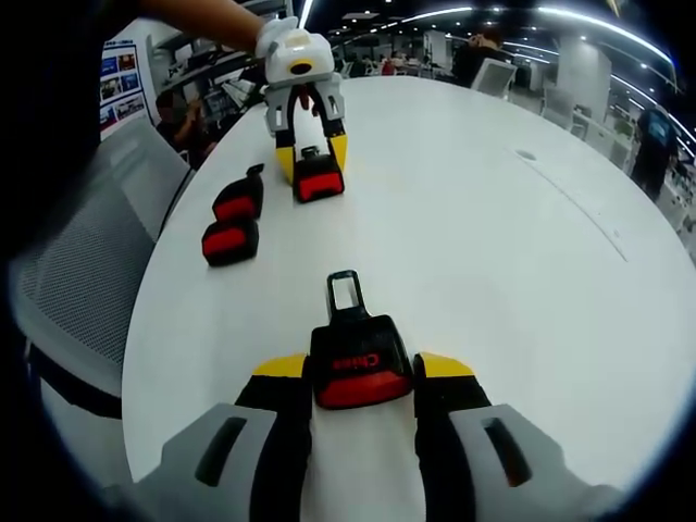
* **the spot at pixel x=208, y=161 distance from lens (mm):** 421
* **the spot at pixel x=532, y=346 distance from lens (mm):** 114
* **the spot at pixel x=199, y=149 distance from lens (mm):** 1306
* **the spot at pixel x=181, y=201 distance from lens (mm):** 304
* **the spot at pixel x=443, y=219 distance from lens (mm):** 204
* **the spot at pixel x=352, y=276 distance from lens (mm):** 158
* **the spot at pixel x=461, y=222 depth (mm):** 200
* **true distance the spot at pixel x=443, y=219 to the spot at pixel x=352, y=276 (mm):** 108
